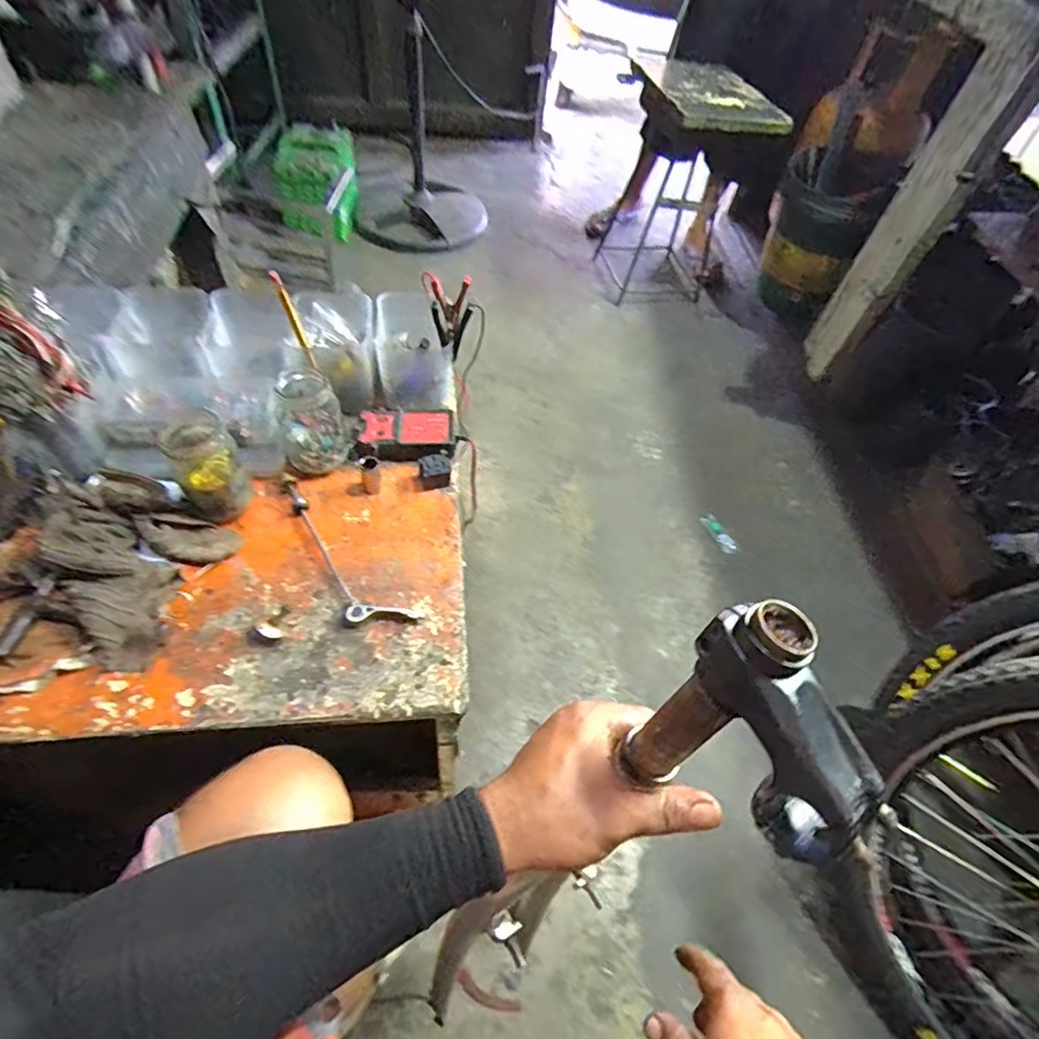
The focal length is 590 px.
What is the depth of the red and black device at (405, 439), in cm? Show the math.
Edges: (357, 437), (455, 436)
True span ≈ 11.2 cm
Span in pixels = √((455 − 357)² + (437 − 436)²) = 98 px
Depth = focal length × true span / span in pixels = 590 × 11.2 / 98 = 67.4 cm
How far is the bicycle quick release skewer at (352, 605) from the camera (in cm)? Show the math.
Edges: (281, 480), (415, 623)
True span ≈ 19.2 cm
Span in pixels = √((415 − 281)² + (623 − 480)²) = 196 px
Depth = focal length × true span / span in pixels = 590 × 19.2 / 196 = 57.8 cm
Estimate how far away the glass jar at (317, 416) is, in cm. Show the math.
Edges: (295, 371), (324, 475)
True span ≈ 11.2 cm
Span in pixels = √((324 − 295)² + (475 − 371)²) = 108 px
Depth = focal length × true span / span in pixels = 590 × 11.2 / 108 = 61.2 cm
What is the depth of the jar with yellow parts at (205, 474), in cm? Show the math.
Edges: (185, 417), (233, 521)
True span ≈ 11.1 cm
Span in pixels = √((233 − 185)² + (521 − 417)²) = 115 px
Depth = focal length × true span / span in pixels = 590 × 11.1 / 115 = 56.9 cm
